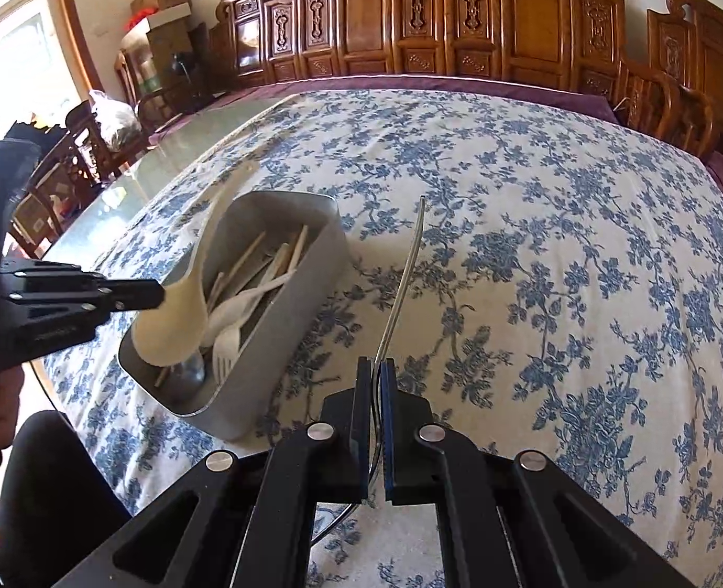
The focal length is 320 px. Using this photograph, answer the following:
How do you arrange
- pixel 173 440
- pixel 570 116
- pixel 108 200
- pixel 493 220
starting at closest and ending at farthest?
1. pixel 173 440
2. pixel 493 220
3. pixel 570 116
4. pixel 108 200

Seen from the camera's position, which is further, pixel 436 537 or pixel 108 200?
pixel 108 200

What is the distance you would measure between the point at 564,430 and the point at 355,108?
23.76 inches

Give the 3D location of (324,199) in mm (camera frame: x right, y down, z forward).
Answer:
(-32, -81, 269)

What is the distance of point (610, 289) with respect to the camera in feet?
0.715

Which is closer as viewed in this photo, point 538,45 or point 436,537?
point 436,537

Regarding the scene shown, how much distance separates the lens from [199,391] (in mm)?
229

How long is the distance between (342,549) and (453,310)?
18.5 centimetres

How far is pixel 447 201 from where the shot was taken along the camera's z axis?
1.050ft

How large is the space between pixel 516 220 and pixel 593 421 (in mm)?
203

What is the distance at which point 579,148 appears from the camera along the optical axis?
364mm

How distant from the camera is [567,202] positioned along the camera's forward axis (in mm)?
290

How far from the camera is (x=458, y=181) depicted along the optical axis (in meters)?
0.337

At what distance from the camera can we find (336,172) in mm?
391

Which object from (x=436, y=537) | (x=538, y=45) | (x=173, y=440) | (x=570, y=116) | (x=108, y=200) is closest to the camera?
(x=436, y=537)

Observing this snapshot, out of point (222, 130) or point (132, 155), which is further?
point (132, 155)

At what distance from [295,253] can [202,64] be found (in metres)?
1.956

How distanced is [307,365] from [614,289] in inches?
10.41

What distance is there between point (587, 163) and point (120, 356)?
1.855ft

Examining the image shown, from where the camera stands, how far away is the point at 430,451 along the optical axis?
0.073m

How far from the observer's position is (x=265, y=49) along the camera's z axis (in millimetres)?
1265

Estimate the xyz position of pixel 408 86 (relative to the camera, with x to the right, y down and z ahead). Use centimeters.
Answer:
(15.4, -70.8, 93.4)

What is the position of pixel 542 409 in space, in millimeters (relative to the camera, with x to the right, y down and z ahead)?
(117, 76, 177)
